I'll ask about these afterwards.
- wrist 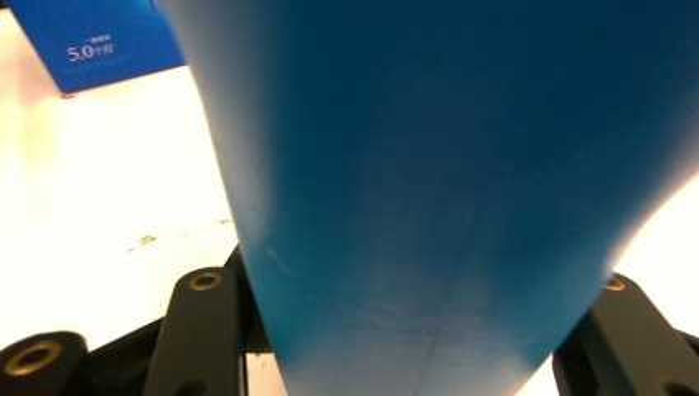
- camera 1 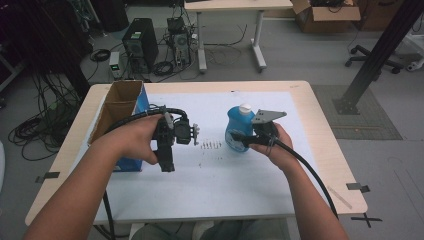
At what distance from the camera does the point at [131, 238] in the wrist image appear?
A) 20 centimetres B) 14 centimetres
A)
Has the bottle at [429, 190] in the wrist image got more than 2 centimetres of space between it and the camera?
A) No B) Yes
B)
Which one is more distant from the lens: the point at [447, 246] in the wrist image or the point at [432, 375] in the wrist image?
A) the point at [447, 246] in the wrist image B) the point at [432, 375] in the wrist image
B)
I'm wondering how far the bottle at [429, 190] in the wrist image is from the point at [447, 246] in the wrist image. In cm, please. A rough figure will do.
1 centimetre.
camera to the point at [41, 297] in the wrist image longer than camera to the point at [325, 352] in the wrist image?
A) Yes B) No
A)
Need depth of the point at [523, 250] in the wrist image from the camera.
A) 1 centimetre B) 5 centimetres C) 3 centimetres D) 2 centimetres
B)
